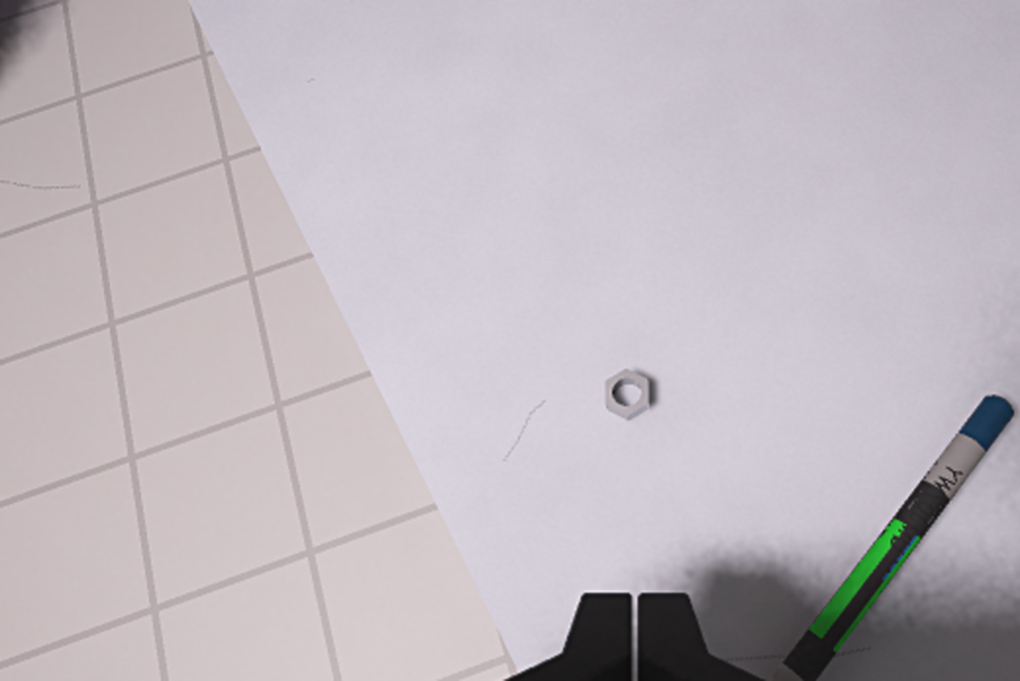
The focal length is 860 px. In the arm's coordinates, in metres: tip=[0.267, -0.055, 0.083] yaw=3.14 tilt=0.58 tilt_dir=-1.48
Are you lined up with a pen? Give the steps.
Pen: pixel (893, 546)
Where the gripper would land: (646, 651)
Error right in the image ≈ 0.050 m
Error up in the image ≈ 0.021 m
Image right, in the arm's axes = (cos(yaw), sin(yaw)) = (cos(3.14), sin(3.14)) = (-1.000, 0.002)
Image up, in the arm's axes = (-sin(yaw), cos(yaw)) = (-0.002, -1.000)
Move = error right × image right + error up × image up = 0.050 × (-1.000, 0.002) + 0.021 × (-0.002, -1.000) = (-0.050, -0.021) m
Target = tip + move = (0.267, -0.055) + (-0.050, -0.021) = (0.217, -0.076) m
Length of the move = √((-0.050)² + (-0.021)²) = 0.054 m
Lined up (within 0.02 m)? 0.054 ≥ 0.02, so no
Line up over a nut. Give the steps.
Nut: pixel (616, 385)
Where the gripper would land: (646, 651)
Error right in the image ≈ -0.007 m
Error up in the image ≈ 0.057 m
Image right, in the arm's axes = (cos(yaw), sin(yaw)) = (cos(3.14), sin(3.14)) = (-1.000, 0.002)
Image up, in the arm's axes = (-sin(yaw), cos(yaw)) = (-0.002, -1.000)
Move = error right × image right + error up × image up = -0.007 × (-1.000, 0.002) + 0.057 × (-0.002, -1.000) = (0.007, -0.057) m
Target = tip + move = (0.267, -0.055) + (0.007, -0.057) = (0.274, -0.112) m
Length of the move = √(0.007² + (-0.057)²) = 0.057 m
Lined up before moving (within 0.02 m)? 0.057 ≥ 0.02, so no
